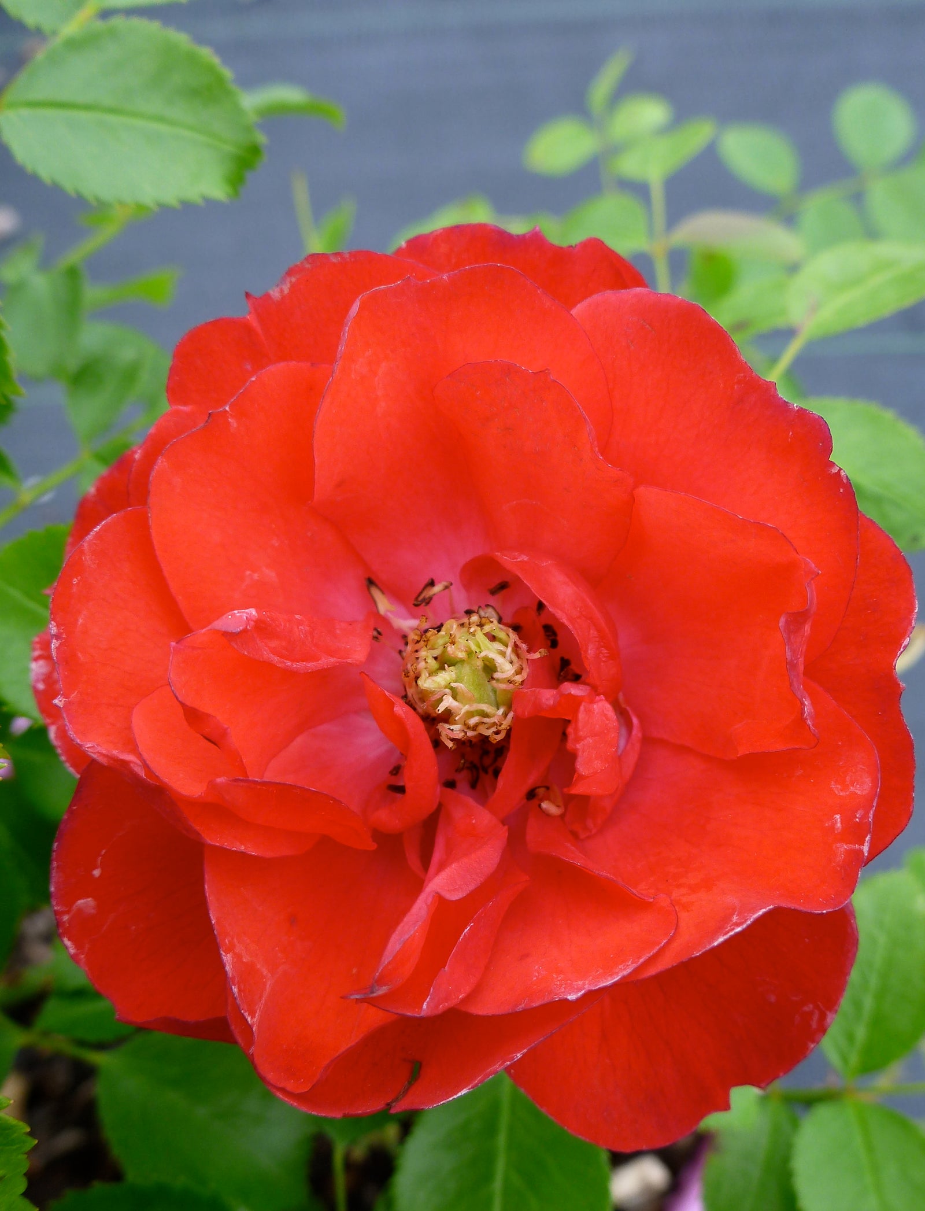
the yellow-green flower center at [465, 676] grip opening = 0.5 inches
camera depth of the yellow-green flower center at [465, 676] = 6.6 inches
